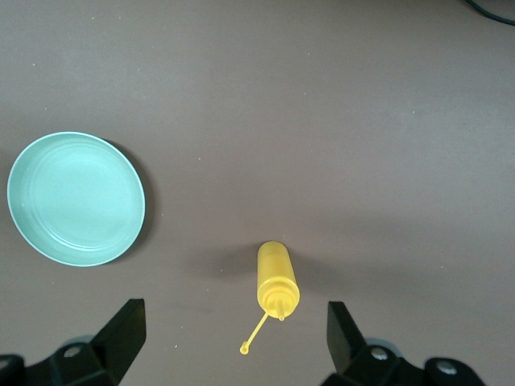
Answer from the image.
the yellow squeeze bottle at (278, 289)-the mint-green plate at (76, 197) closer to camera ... The yellow squeeze bottle.
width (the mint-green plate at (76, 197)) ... 200 mm.
